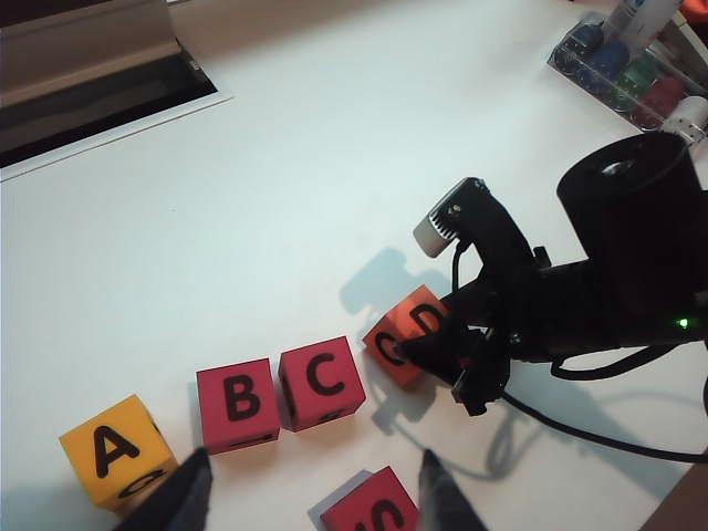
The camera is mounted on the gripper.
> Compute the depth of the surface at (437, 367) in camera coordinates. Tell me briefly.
36.2cm from the camera.
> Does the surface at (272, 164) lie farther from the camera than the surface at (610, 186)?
yep
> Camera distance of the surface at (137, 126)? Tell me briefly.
About 49.8cm from the camera.
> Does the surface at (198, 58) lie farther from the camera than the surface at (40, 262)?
yep
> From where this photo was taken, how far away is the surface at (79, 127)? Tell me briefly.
The surface at (79, 127) sits about 48.5cm away.
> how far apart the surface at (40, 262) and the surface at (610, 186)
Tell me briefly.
Looks like 42.5cm.
